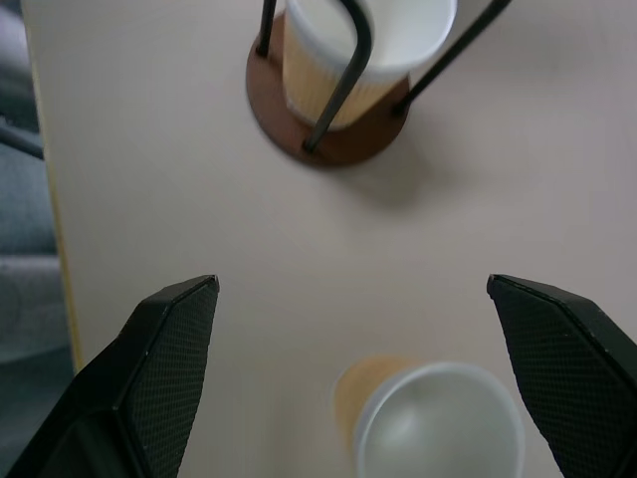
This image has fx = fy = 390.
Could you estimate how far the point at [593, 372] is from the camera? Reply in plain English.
The distance between the lens and the point at [593, 372] is 6.6 cm.
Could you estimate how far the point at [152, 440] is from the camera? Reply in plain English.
The distance between the lens and the point at [152, 440] is 6.4 cm.
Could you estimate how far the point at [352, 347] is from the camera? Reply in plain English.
The distance between the lens and the point at [352, 347] is 24.4 cm.
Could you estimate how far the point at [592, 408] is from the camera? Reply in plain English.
The distance between the lens and the point at [592, 408] is 6.6 cm.
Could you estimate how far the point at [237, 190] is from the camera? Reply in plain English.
The distance between the lens and the point at [237, 190] is 23.9 cm.
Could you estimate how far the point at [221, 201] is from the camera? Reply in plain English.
The distance between the lens and the point at [221, 201] is 23.7 cm.
